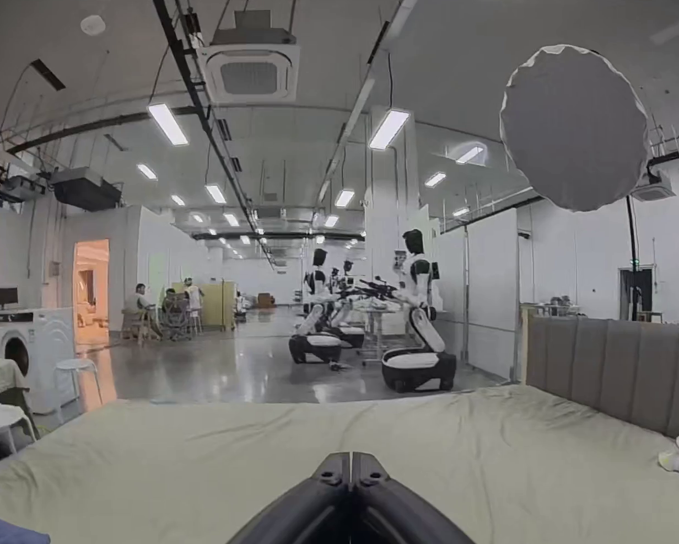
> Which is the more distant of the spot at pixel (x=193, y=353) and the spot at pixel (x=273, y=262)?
the spot at pixel (x=273, y=262)
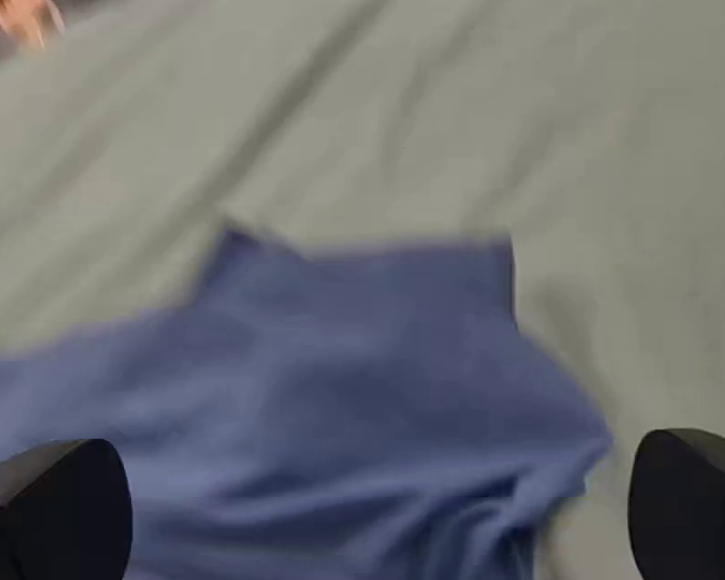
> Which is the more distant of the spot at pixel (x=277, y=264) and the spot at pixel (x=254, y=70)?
the spot at pixel (x=254, y=70)
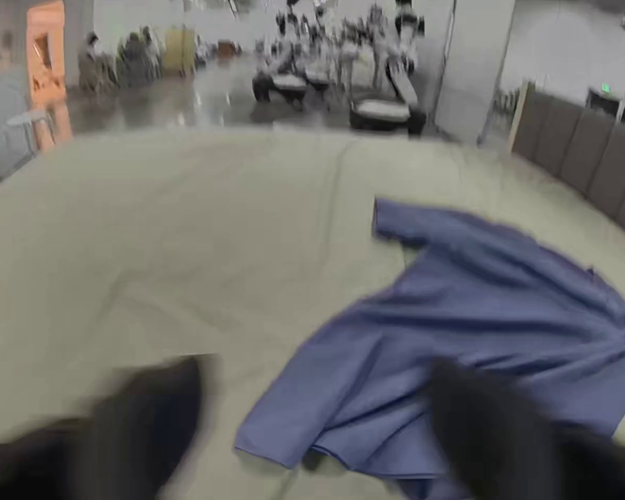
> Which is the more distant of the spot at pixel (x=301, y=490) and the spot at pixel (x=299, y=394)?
the spot at pixel (x=299, y=394)
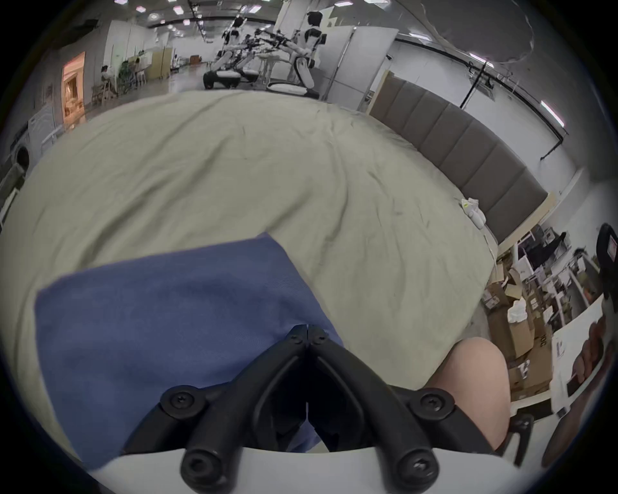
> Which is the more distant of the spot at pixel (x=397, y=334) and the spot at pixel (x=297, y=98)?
the spot at pixel (x=297, y=98)
